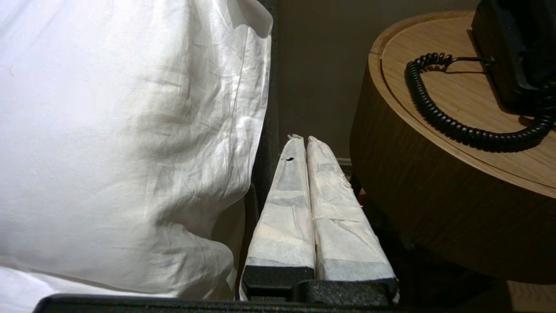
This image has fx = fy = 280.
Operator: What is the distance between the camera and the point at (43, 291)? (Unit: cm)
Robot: approx. 19 cm
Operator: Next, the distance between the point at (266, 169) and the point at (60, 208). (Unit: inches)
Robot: approx. 16 in
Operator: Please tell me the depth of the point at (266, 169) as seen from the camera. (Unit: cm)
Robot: approx. 56 cm
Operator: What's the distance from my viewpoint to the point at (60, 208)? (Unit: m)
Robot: approx. 0.17 m
